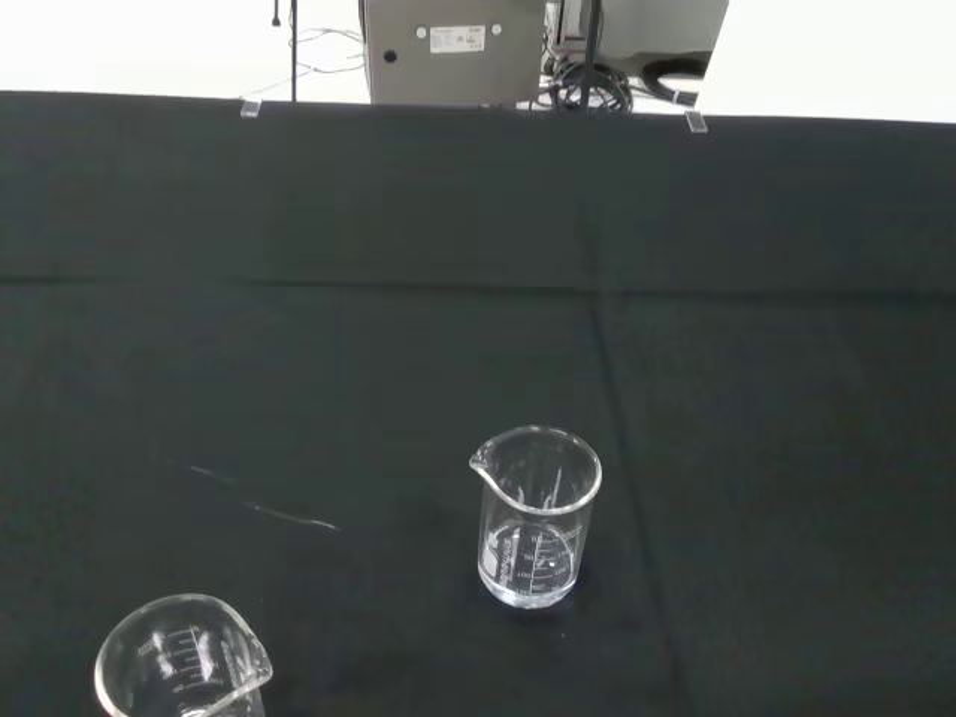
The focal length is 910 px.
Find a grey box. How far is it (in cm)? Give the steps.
Position in the image: (448, 45)
Edge pixels: (366, 53), (541, 53)
Apparent size = 541 − 366 = 175 px
Physical size ≈ 41.0 cm
Distance = focal length × physical size / apparent size = 910 × 41.0 / 175 = 213.2 cm
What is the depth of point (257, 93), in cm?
240.7
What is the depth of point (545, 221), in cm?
86.7
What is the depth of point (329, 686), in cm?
51.0
